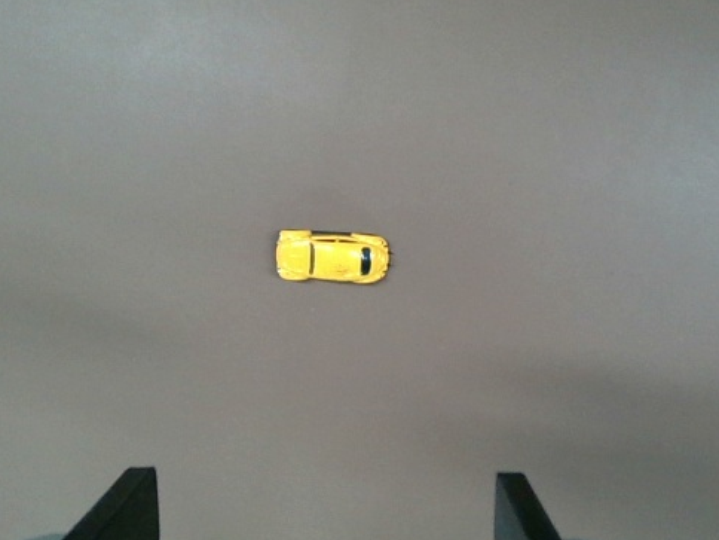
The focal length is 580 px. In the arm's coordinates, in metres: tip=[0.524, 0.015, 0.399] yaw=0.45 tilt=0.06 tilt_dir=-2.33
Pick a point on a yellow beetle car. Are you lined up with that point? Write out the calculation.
Yellow beetle car: at (357, 258)
Spot straight below the gripper: (378, 279)
Offset right in the image: about -0.018 m
Offset up in the image: about 0.025 m
Image right, in the arm's axes = (cos(yaw), sin(yaw)) = (cos(0.45), sin(0.45)) = (0.900, 0.435)
Image up, in the arm's axes = (-sin(yaw), cos(yaw)) = (-0.435, 0.900)
Move = offset right * image right + offset up * image up = -0.018 * (0.900, 0.435) + 0.025 * (-0.435, 0.900) = (-0.027, 0.015) m
Goal = tip + move = (0.524, 0.015) + (-0.027, 0.015) = (0.497, 0.030) m
Distance to move = sqrt((-0.027)^2 + 0.015^2) = 0.031 m
Lined up (within 0.02 m)? 0.031 >= 0.02, so no
